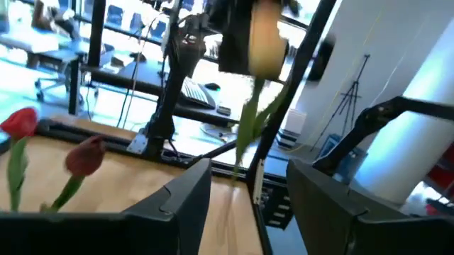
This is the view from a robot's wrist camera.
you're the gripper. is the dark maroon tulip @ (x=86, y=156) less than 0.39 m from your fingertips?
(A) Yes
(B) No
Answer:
A
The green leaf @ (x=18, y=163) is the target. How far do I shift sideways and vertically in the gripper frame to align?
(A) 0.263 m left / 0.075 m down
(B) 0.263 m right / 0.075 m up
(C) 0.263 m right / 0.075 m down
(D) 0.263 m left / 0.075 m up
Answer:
A
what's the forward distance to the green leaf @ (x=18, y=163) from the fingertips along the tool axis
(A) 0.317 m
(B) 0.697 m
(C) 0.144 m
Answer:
C
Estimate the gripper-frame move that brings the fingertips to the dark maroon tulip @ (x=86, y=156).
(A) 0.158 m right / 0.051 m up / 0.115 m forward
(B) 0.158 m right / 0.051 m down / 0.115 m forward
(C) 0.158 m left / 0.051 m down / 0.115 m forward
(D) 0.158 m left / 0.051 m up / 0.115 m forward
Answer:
C
